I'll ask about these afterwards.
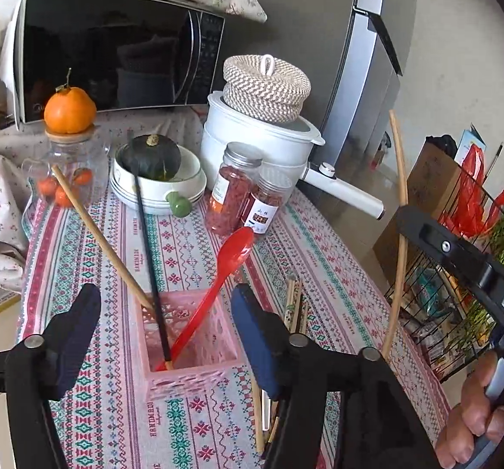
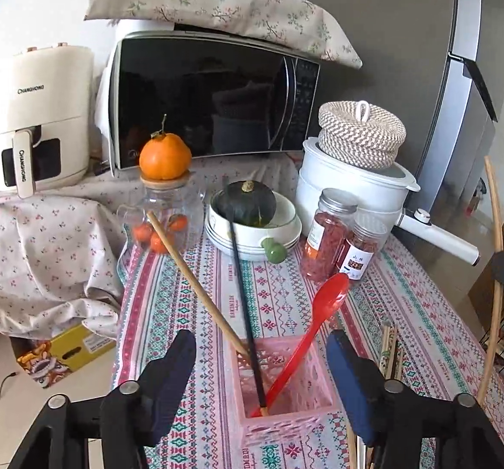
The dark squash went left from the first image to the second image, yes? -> No
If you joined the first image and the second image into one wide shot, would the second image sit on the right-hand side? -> No
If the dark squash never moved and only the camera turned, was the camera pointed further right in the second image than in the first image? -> No
